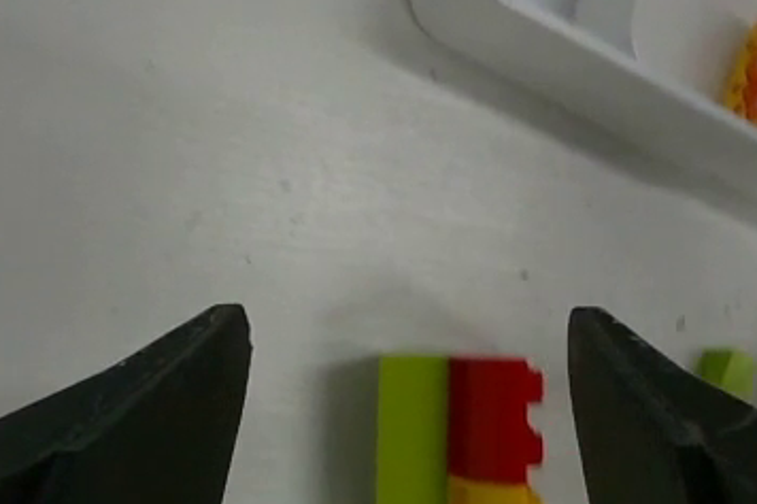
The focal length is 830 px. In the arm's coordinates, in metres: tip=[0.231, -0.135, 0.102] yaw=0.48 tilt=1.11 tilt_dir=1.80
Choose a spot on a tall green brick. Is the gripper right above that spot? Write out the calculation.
Tall green brick: at (415, 381)
Spot straight below the gripper: (273, 340)
Gap right in the image ≈ 0.030 m
Gap up in the image ≈ -0.011 m
Image right, in the arm's axes = (cos(yaw), sin(yaw)) = (cos(0.48), sin(0.48)) = (0.887, 0.462)
Image up, in the arm's axes = (-sin(yaw), cos(yaw)) = (-0.462, 0.887)
Move = gap right × image right + gap up × image up = 0.030 × (0.887, 0.462) + (-0.011) × (-0.462, 0.887) = (0.032, 0.004) m
New position = tip + move = (0.231, -0.135) + (0.032, 0.004) = (0.263, -0.131) m
Distance to move = √(0.032² + 0.004²) = 0.032 m
Lined up (within 0.02 m)? 0.032 ≥ 0.02, so no
